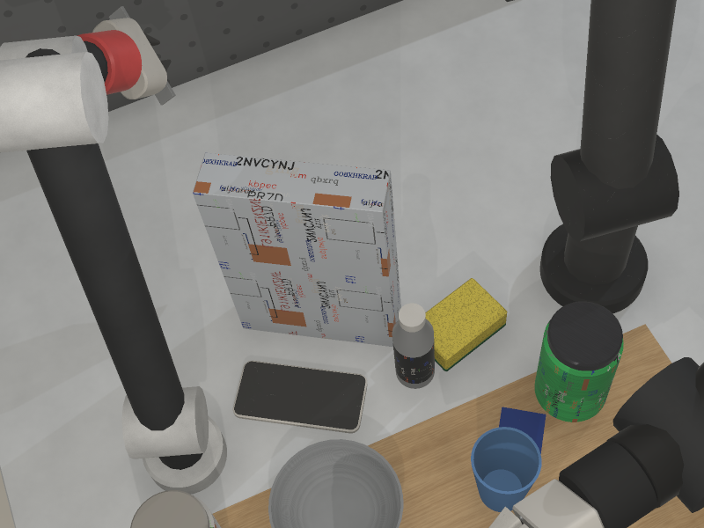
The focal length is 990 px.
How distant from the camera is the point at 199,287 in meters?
1.315

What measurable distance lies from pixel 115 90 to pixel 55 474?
466 millimetres

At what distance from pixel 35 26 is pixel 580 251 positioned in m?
0.766

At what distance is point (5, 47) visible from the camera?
41.22 inches

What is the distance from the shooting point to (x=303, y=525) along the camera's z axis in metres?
1.131

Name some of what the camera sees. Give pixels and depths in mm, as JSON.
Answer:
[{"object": "box", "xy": [304, 245], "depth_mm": 1071}, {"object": "sponge", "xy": [464, 323], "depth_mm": 1215}, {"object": "bottle", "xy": [414, 347], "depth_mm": 1123}, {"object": "jar", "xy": [578, 361], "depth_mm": 1049}]

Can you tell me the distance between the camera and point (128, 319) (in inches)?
37.01

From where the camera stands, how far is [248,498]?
1.159 metres

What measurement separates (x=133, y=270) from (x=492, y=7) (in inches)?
33.52

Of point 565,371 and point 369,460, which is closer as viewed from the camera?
point 565,371

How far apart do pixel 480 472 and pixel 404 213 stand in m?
0.388

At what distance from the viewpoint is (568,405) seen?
113.0 cm

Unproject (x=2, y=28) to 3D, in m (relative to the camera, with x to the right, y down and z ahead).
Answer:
(-0.457, -0.308, 1.294)

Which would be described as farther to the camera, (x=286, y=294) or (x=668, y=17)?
(x=286, y=294)

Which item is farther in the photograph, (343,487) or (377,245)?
(343,487)

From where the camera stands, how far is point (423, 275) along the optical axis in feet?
4.256

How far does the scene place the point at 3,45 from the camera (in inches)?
41.52

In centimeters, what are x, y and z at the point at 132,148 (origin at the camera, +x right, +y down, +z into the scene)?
(-32.1, -16.9, 144.8)
